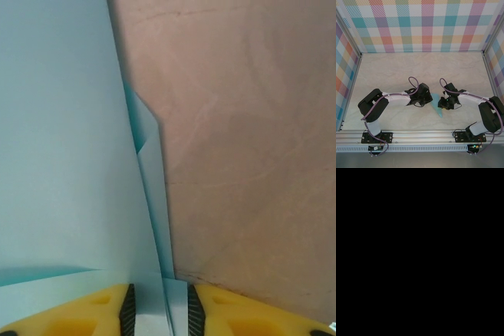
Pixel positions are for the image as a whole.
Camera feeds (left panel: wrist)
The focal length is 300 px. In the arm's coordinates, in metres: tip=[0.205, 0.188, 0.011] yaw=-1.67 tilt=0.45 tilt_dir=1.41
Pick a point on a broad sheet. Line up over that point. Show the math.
Broad sheet: pixel (15, 153)
Spot straight below the gripper: (161, 299)
Offset right in the picture ≈ -0.044 m
Offset up in the picture ≈ 0.043 m
Picture right, in the arm's axes = (cos(yaw), sin(yaw)) = (cos(-1.67), sin(-1.67)) = (-0.099, -0.995)
Picture up, in the arm's axes = (-sin(yaw), cos(yaw)) = (0.995, -0.099)
Move = offset right × picture right + offset up × picture up = -0.044 × (-0.099, -0.995) + 0.043 × (0.995, -0.099) = (0.047, 0.040) m
Target = tip + move = (0.205, 0.188) + (0.047, 0.040) = (0.252, 0.228) m
Distance to move = √(0.047² + 0.040²) = 0.062 m
Lined up to begin with (within 0.02 m)? 0.062 ≥ 0.02, so no
